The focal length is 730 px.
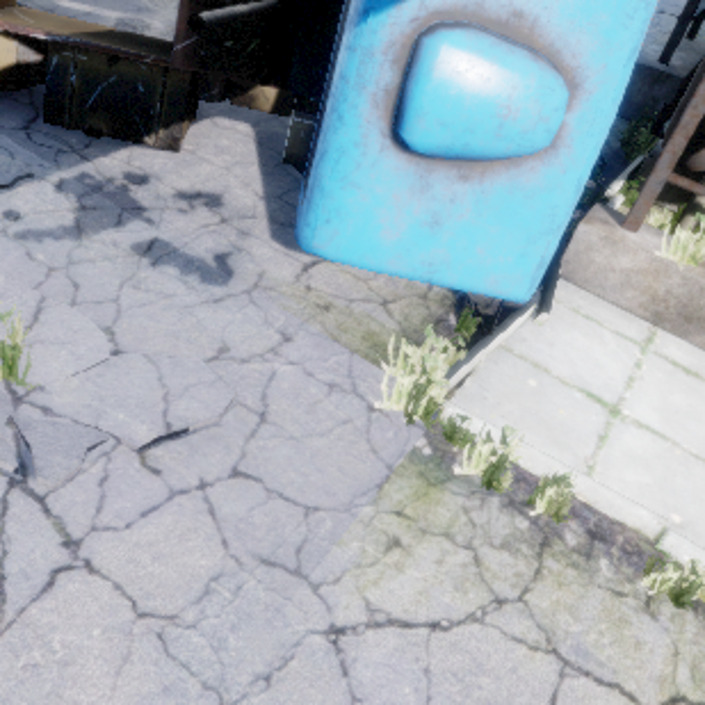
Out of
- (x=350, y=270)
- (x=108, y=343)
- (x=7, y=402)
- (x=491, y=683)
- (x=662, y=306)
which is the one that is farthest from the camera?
(x=662, y=306)

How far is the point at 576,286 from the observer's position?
6.93 meters

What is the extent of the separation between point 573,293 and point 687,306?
922 millimetres

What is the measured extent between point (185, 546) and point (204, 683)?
2.28ft

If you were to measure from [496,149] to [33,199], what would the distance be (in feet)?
12.5

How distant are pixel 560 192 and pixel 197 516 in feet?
10.2

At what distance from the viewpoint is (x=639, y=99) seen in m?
10.6

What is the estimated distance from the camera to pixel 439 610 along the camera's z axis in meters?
4.12

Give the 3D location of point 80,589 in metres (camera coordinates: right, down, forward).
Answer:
(-1.34, 1.14, 3.66)

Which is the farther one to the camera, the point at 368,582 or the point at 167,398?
the point at 167,398

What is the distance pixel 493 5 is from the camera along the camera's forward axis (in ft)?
13.9

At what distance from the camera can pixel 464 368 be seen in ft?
17.8

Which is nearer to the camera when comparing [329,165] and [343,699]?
[343,699]

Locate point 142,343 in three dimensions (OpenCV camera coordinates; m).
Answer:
(-1.46, -0.08, 4.96)

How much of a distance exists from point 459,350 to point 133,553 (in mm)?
2946

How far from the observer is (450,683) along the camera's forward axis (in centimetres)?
386

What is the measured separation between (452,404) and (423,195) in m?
1.43

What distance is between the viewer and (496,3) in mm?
4240

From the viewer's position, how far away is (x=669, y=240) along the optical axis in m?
6.73

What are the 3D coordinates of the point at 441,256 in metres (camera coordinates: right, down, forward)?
(0.61, -0.69, 5.13)

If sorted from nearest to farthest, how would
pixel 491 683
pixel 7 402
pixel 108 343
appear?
pixel 491 683, pixel 7 402, pixel 108 343

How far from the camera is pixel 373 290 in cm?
608

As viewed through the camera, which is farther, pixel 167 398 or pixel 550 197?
pixel 550 197
